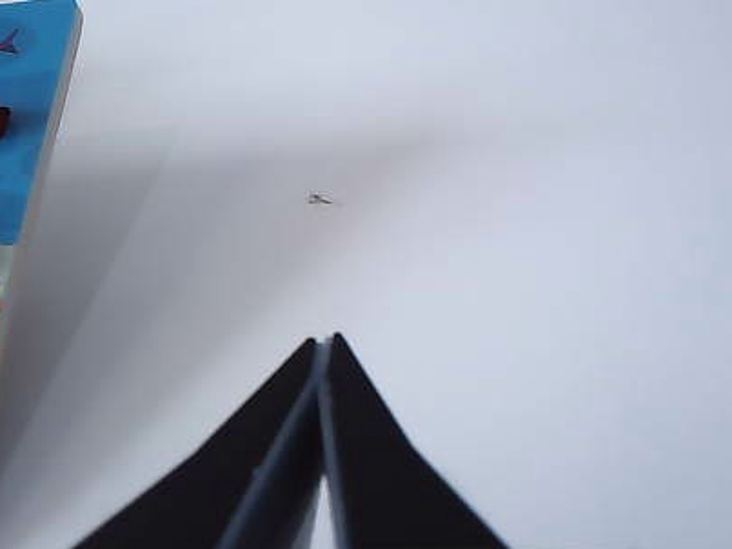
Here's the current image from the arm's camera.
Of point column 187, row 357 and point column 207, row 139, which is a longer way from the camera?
Point column 207, row 139 is the farther one.
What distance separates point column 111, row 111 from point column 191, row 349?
16 centimetres
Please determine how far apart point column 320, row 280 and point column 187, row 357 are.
5 centimetres
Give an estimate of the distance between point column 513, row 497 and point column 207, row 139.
It comes to 20 centimetres.
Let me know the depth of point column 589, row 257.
Maybe 24 centimetres.
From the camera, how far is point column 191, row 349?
Around 24 centimetres.
